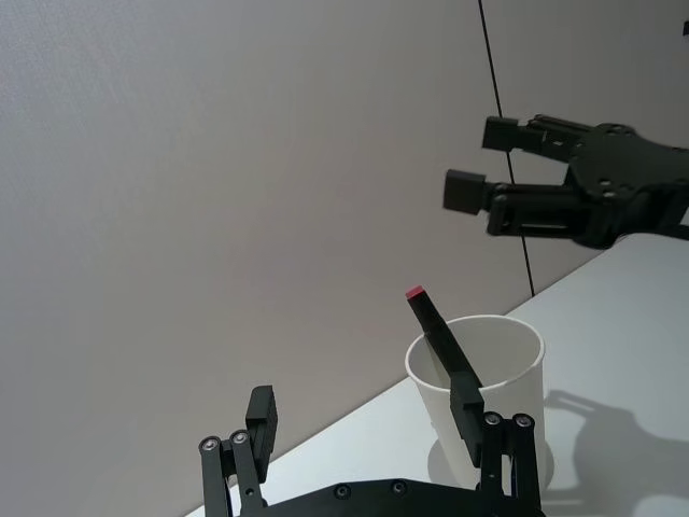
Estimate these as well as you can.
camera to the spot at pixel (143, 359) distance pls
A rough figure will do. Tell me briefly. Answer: Roughly 332 mm.
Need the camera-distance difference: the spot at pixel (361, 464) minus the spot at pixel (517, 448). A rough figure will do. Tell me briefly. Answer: 216 mm farther.
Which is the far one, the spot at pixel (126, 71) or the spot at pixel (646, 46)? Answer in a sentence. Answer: The spot at pixel (646, 46), it's more distant.
